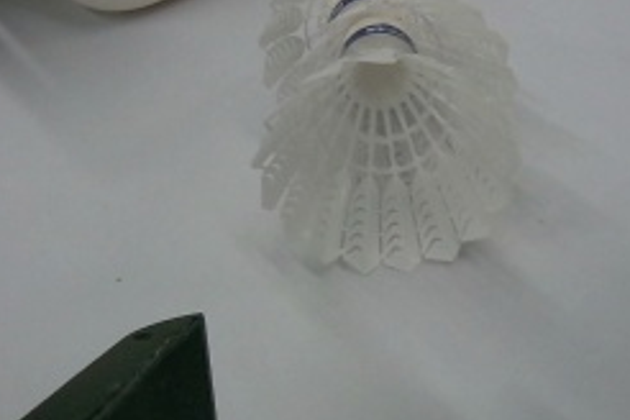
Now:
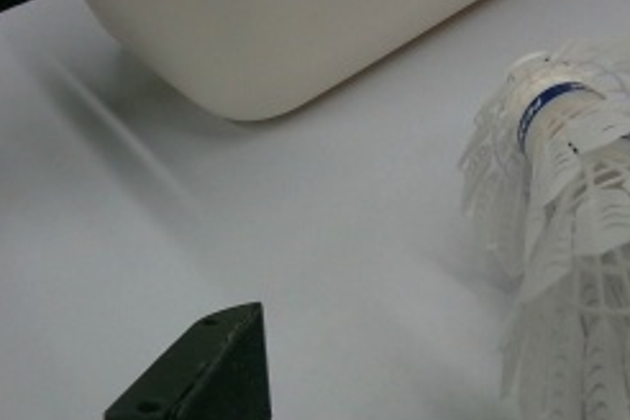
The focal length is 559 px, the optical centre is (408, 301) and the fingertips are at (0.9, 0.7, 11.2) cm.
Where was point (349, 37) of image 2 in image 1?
out of view
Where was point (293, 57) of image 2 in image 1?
out of view
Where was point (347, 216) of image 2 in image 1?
[187, 98]
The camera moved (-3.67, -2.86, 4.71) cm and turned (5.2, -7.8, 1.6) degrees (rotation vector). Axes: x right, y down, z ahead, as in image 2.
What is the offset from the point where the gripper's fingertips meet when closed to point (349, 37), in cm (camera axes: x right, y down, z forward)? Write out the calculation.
In image 1: out of view, so can't triangulate
Depth by eye ~ 21.4 cm
Right of the camera = (x - centre x) * depth / focal length = (349 - 408) * 21.4 / 559 = -2.3 cm
Down from the camera = (y - centre y) * depth / focal length = (37 - 301) * 21.4 / 559 = -10.1 cm
Offset = (right, down, depth) - fingertips = (-2.3, -10.1, 21.4) - (0.9, 0.7, 11.2) = (-3.2, -10.8, 10.2) cm
Would closing now pinch that exact spot? no
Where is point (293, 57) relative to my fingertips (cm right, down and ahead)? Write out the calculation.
In image 1: out of view, so can't triangulate
Depth by eye ~ 20.5 cm
Right of the camera = (x - centre x) * depth / focal length = (293 - 408) * 20.5 / 559 = -4.2 cm
Down from the camera = (y - centre y) * depth / focal length = (57 - 301) * 20.5 / 559 = -8.9 cm
Offset = (right, down, depth) - fingertips = (-4.2, -8.9, 20.5) - (0.9, 0.7, 11.2) = (-5.1, -9.6, 9.3) cm
Would closing now pinch that exact spot? no
